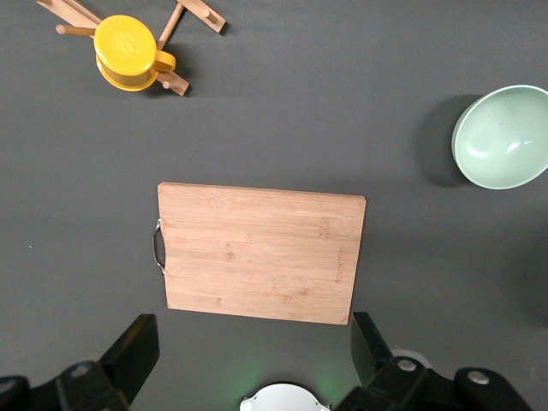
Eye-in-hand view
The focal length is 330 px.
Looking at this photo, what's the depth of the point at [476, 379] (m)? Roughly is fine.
The range from the camera to the point at [476, 379] is 0.10 meters.
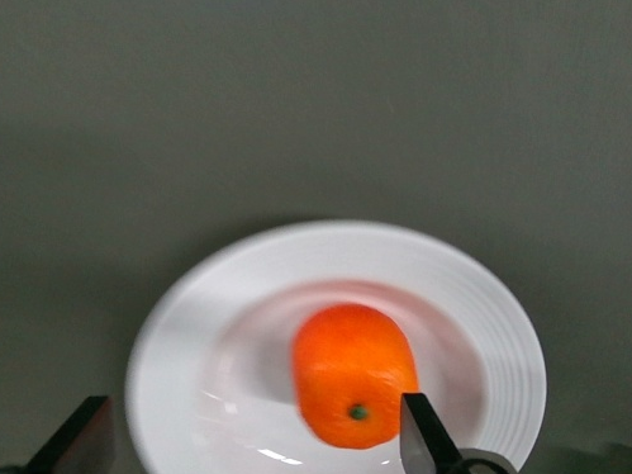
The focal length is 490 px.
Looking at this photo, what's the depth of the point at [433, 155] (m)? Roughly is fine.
The range from the camera to the point at [433, 155] is 0.26 meters.
